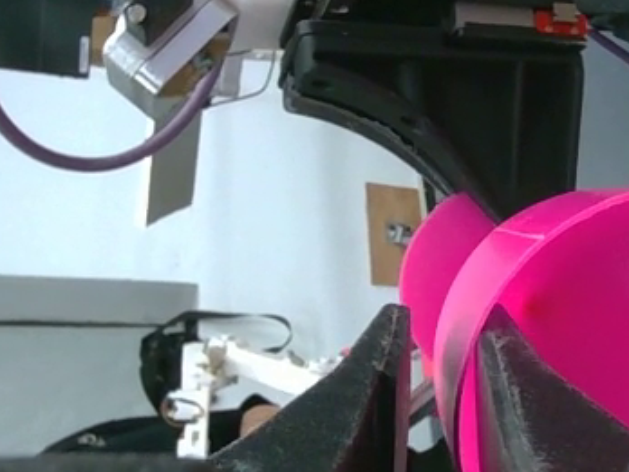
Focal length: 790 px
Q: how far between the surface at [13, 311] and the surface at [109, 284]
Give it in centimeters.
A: Approximately 32.4 cm.
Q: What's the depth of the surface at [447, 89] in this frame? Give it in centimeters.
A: Looks like 26.7 cm.
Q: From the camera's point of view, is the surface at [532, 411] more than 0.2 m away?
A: No
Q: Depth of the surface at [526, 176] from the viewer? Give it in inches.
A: Depth: 10.9 in.
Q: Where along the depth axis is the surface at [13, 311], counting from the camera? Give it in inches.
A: It's roughly 106.5 in from the lens.
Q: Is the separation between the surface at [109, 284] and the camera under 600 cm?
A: Yes
